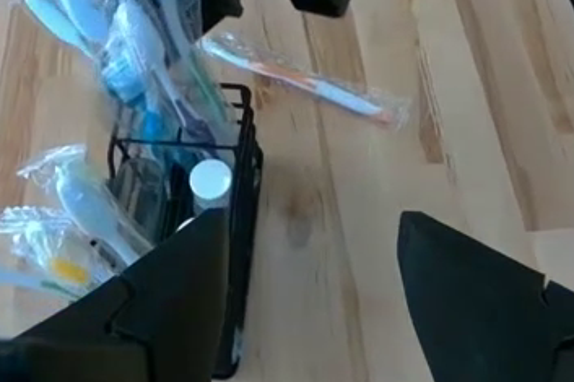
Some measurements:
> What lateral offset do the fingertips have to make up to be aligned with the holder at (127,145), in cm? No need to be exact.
9 cm left
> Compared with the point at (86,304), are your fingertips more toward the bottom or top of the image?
top
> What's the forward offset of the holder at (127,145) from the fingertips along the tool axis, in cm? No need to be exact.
17 cm
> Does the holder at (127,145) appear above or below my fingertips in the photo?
above
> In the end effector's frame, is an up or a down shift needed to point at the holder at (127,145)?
down
